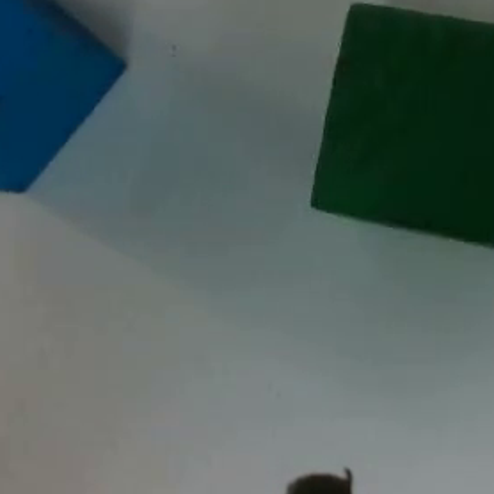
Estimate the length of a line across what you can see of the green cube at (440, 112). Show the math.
Real size ~ 4.8 cm
Edges: (417, 229), (459, 20)
Size in pixels = sqrt((459 - 417)**2 + (229 - 20)**2) = 213 px
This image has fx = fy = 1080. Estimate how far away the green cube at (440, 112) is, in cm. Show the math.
Depth = focal length * real size / size in pixels = 1080 * 4.8 / 213 = 24.3 cm
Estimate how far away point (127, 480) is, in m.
0.306
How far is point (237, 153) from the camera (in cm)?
30.3
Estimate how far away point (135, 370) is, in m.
0.307
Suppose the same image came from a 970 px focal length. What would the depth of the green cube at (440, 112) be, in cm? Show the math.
Depth = focal length * real size / size in pixels = 970 * 4.8 / 213 = 21.9 cm
